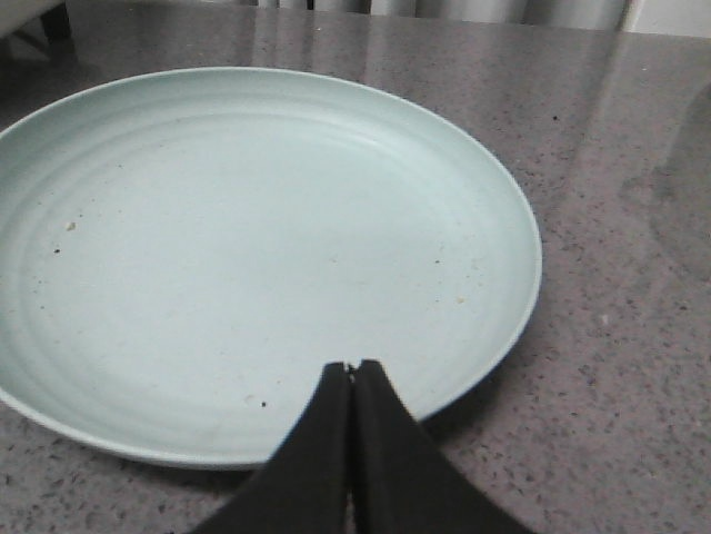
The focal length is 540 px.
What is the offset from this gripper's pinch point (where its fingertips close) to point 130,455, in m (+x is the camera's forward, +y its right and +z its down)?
(0.011, -0.054, 0.015)

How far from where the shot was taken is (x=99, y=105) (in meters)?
0.24

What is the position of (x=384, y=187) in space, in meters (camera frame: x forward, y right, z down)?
(0.257, 0.012, -0.032)

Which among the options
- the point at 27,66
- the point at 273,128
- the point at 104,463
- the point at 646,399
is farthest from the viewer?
the point at 27,66

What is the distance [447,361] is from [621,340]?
68 mm

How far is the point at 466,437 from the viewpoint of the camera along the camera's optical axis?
0.16 metres

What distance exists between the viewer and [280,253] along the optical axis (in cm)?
21.5

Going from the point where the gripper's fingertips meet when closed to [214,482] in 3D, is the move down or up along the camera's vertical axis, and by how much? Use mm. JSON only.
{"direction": "down", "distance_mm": 27}

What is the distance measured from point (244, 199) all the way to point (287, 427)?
117 millimetres

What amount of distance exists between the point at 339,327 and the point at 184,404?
0.06 metres

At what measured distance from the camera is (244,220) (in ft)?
0.75

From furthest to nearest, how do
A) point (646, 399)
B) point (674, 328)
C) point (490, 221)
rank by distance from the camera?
point (490, 221) > point (674, 328) > point (646, 399)

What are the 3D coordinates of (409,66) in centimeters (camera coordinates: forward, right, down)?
(41.9, 3.8, -14.5)

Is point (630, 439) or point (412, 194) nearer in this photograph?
point (630, 439)

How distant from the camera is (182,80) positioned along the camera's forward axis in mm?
262

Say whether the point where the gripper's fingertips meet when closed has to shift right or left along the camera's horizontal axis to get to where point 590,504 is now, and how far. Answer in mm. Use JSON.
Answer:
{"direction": "right", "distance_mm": 61}

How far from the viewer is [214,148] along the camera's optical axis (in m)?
0.27

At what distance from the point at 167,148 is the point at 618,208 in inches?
8.73

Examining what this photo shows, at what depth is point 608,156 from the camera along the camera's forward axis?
0.32 m

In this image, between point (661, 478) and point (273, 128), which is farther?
point (273, 128)

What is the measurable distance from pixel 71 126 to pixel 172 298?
99mm

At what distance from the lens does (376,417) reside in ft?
0.29

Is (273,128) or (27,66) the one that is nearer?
(273,128)

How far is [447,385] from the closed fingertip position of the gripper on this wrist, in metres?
0.06

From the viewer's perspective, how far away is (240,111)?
0.916 ft

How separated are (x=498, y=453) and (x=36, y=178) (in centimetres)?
19.6

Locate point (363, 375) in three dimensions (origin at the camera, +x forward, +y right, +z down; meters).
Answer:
(0.105, 0.001, 0.023)
